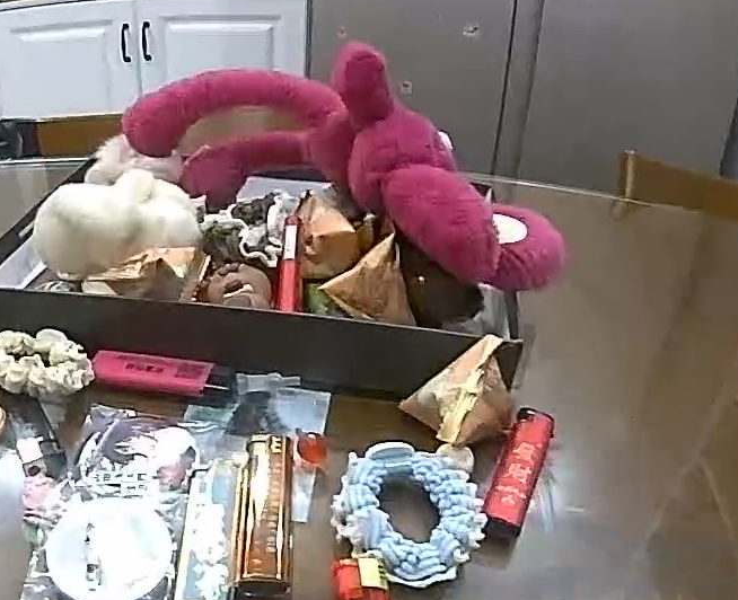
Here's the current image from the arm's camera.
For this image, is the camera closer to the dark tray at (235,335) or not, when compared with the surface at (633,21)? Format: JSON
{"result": true}

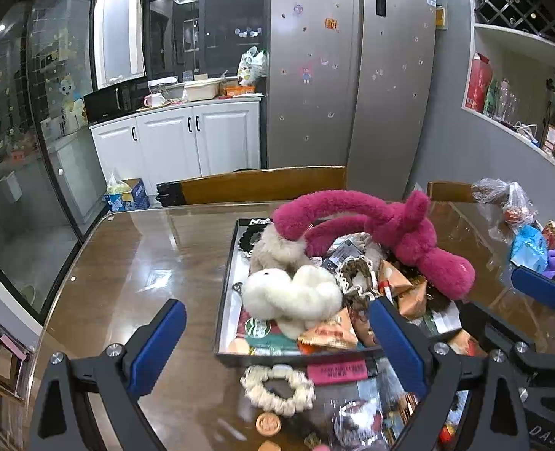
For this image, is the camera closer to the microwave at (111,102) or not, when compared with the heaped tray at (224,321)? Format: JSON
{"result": false}

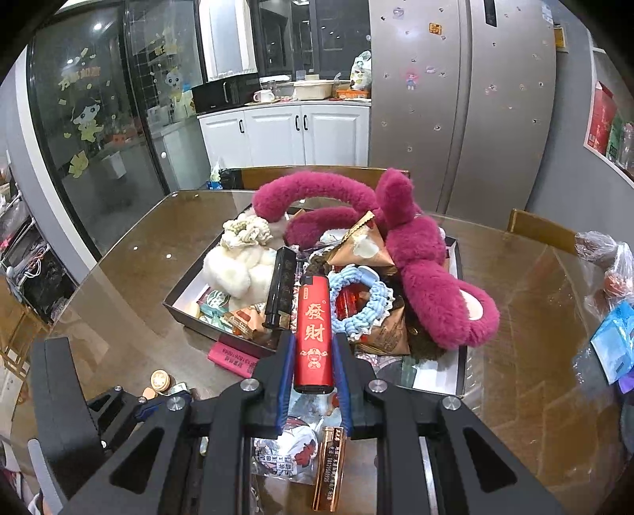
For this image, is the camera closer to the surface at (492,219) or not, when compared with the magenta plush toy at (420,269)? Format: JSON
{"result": false}

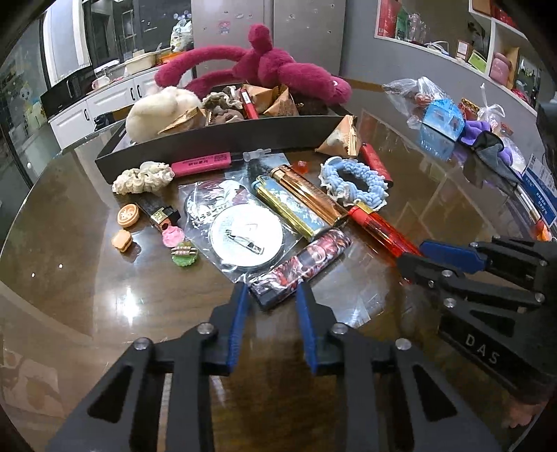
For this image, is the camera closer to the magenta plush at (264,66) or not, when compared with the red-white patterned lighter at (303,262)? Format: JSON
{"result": false}

